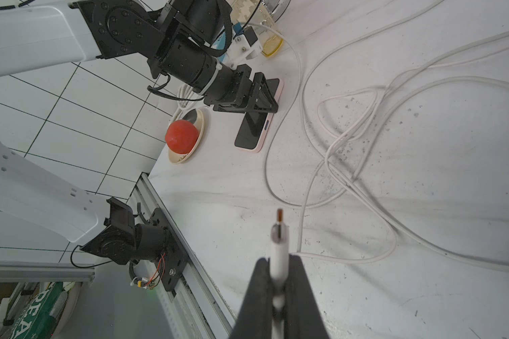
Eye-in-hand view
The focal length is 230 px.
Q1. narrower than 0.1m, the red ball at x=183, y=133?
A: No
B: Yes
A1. B: Yes

